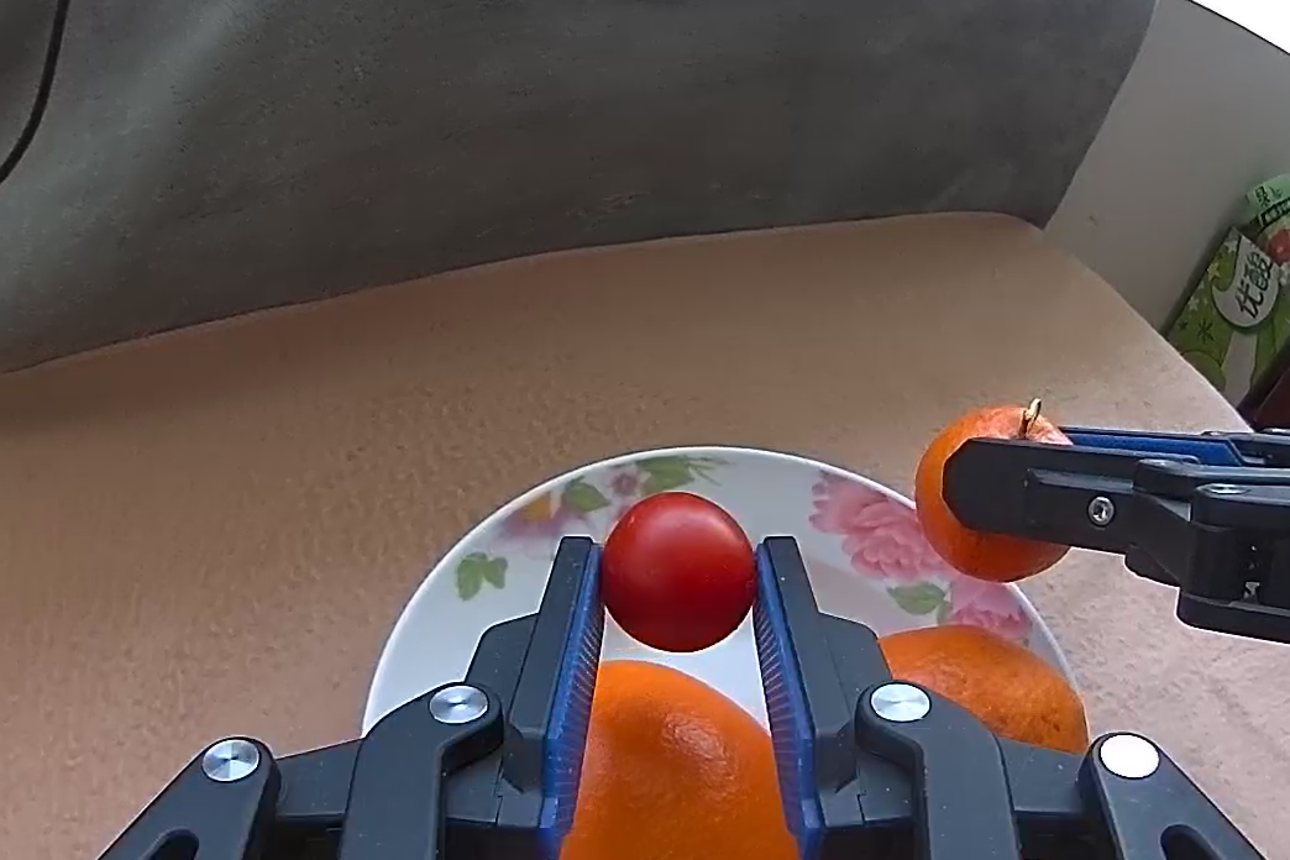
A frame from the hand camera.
Distance from the plate @ [447, 632] to the tomato @ [678, 572]?
=> 86 mm
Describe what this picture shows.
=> A black and blue gripper holds a small round red object above a white floral plate with orange fruit on it, while another gripper at the right holds a round orange-red fruit with a stem.
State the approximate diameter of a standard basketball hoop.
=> A standard basketball hoop is about 18 inches (46 cm) in diameter.
How wide is the tomato @ [678, 572], for grasping purposes?
=> 24 mm
Between the tomato @ [678, 572] and the plate @ [447, 632], which is nearer the lens?
=> the tomato
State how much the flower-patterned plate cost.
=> I can't tell the plate's price from the photo.
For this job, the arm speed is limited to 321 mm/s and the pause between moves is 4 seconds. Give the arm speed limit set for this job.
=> The arm speed limit is 321 mm/s.
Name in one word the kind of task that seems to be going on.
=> Grasping
